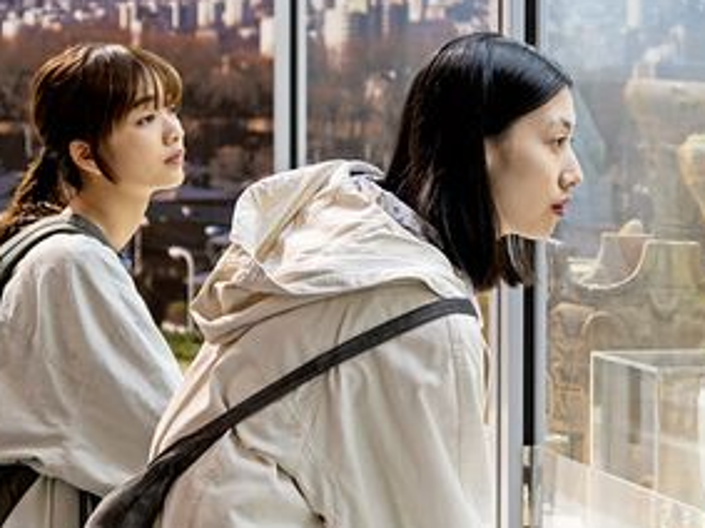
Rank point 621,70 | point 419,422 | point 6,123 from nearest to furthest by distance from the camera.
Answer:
point 419,422 → point 621,70 → point 6,123

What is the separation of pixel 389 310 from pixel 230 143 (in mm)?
2976

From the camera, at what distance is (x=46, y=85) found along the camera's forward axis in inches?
132

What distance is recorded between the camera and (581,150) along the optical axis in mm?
3045

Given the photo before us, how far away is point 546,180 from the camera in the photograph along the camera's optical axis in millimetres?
2562

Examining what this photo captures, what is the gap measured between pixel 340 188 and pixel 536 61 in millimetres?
256

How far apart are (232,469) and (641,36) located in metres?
0.79

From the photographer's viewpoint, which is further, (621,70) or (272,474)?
(621,70)

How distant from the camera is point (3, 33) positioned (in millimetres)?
5351

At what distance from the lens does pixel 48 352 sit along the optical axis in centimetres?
311

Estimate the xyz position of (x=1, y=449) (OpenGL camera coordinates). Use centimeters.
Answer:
(-47, -25, -312)

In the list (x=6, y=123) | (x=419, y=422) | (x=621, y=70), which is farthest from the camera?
(x=6, y=123)

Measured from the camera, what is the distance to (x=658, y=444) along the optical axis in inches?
111

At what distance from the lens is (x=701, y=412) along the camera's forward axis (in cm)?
271

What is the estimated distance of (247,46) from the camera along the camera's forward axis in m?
5.37

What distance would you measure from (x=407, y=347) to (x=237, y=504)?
0.82 feet

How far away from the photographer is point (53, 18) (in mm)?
5382

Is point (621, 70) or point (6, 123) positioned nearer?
point (621, 70)

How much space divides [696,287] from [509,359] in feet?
2.27

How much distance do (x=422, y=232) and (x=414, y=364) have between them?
0.17 m

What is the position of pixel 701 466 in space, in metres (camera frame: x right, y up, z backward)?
(0.40, -0.23, -2.70)

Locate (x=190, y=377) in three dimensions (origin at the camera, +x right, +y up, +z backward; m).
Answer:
(-0.18, -0.13, -2.65)

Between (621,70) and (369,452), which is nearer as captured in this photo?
(369,452)
